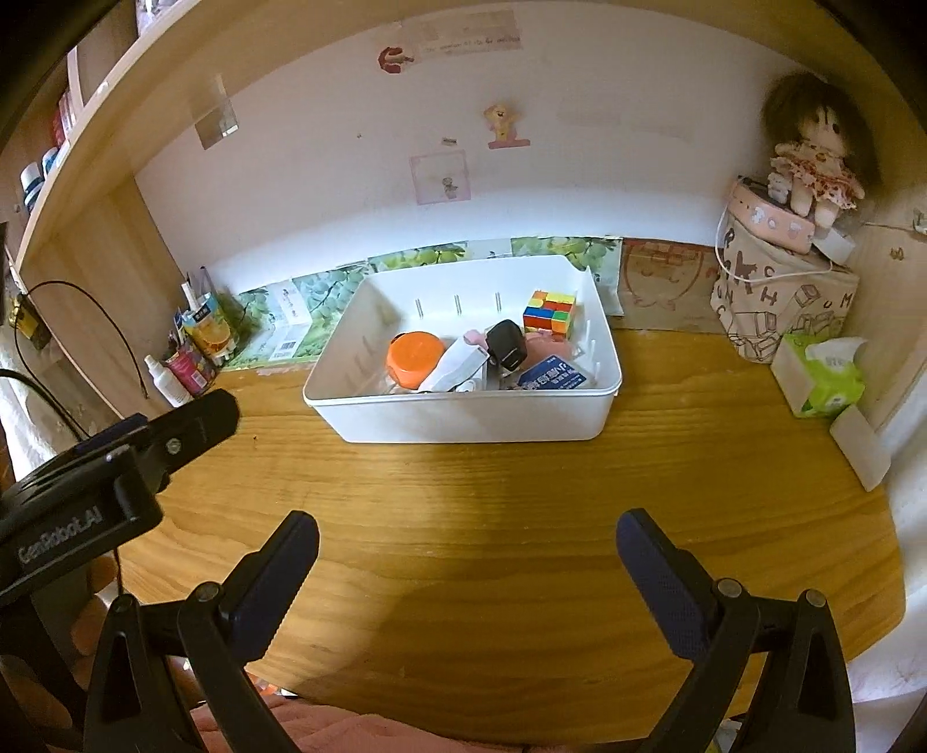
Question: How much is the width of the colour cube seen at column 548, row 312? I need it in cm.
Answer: 5.7

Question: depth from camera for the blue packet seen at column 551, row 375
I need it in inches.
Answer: 14.7

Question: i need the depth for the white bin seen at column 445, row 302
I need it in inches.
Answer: 20.1

